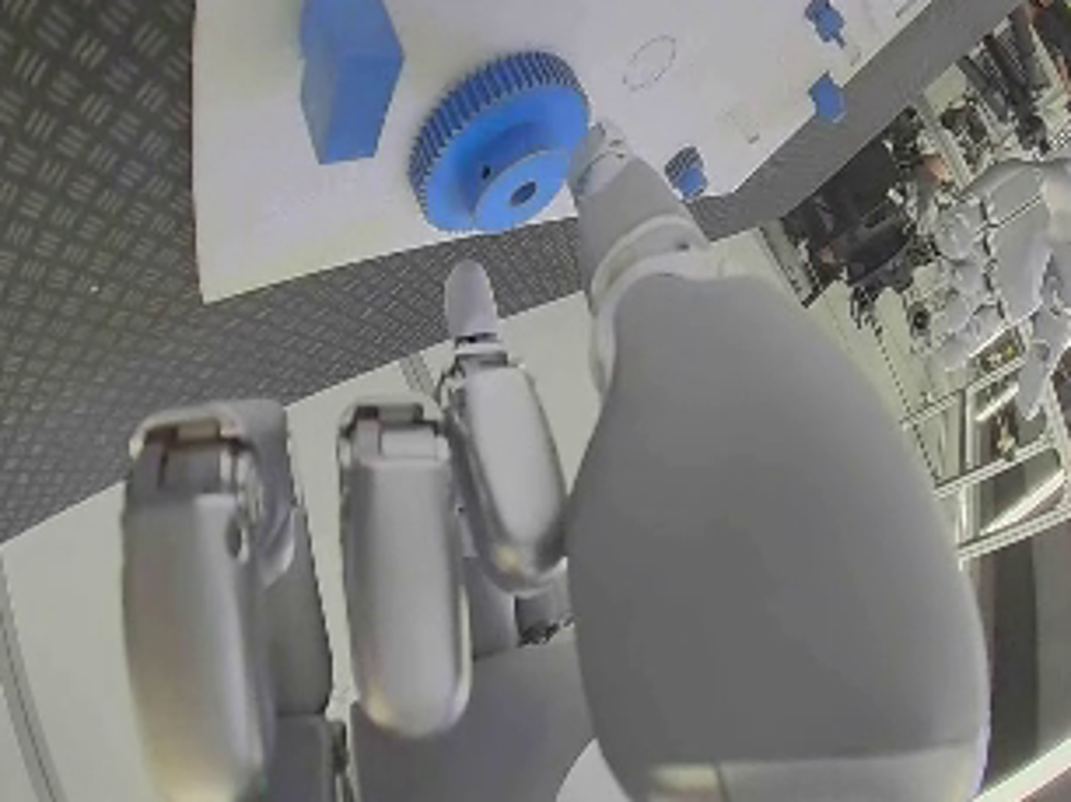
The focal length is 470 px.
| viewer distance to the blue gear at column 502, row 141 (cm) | 13.3 |
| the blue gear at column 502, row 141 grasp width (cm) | 5.7 |
